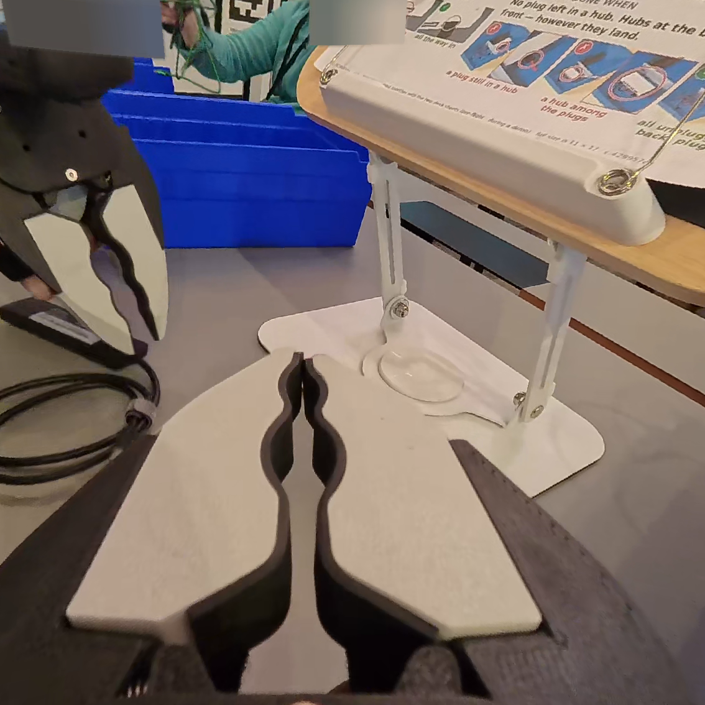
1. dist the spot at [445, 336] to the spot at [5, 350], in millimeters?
~331mm.
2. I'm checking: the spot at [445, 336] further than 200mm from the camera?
Yes.
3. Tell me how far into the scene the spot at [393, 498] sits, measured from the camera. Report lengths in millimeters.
~82mm.
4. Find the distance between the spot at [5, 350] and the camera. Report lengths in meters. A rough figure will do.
~0.32m.
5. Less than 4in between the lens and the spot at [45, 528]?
Yes.
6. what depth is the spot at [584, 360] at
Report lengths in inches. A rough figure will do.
~18in.
